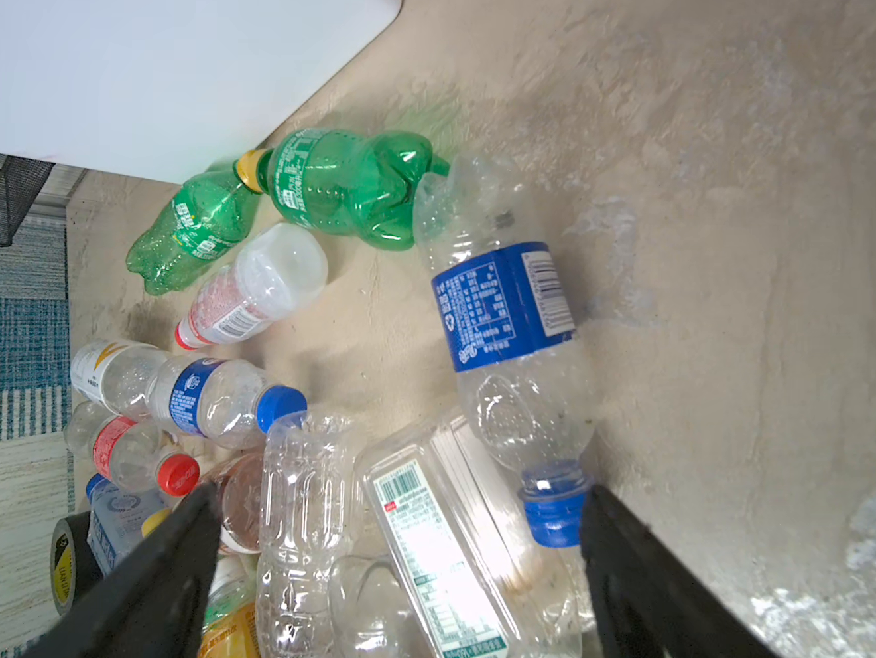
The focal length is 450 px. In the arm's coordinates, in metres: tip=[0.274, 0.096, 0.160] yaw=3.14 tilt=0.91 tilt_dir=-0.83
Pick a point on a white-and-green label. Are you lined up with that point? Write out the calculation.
White-and-green label: pixel (463, 622)
Where the gripper would land, going straight down: (573, 434)
Gap right in the image ≈ -0.042 m
Gap up in the image ≈ -0.069 m
Image right, in the arm's axes = (cos(yaw), sin(yaw)) = (cos(3.14), sin(3.14)) = (-1.000, 0.002)
Image up, in the arm's axes = (-sin(yaw), cos(yaw)) = (-0.002, -1.000)
Move = gap right · image right + gap up · image up = -0.042 · (-1.000, 0.002) + (-0.069) · (-0.002, -1.000) = (0.042, 0.069) m
Goal = tip + move = (0.274, 0.096) + (0.042, 0.069) = (0.316, 0.165) m
Length of the move = √(0.042² + 0.069²) = 0.081 m
Lined up (within 0.02 m)? 0.081 ≥ 0.02, so no
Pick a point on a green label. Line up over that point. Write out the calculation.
Green label: pixel (295, 152)
Where the gripper would land, going straight down: (573, 434)
Gap right in the image ≈ -0.146 m
Gap up in the image ≈ 0.137 m
Image right, in the arm's axes = (cos(yaw), sin(yaw)) = (cos(3.14), sin(3.14)) = (-1.000, 0.002)
Image up, in the arm's axes = (-sin(yaw), cos(yaw)) = (-0.002, -1.000)
Move = gap right · image right + gap up · image up = -0.146 · (-1.000, 0.002) + 0.137 · (-0.002, -1.000) = (0.146, -0.137) m
Goal = tip + move = (0.274, 0.096) + (0.146, -0.137) = (0.420, -0.041) m
Length of the move = √(0.146² + (-0.137)²) = 0.200 m
Lined up before the move (within 0.02 m)? 0.200 ≥ 0.02, so no
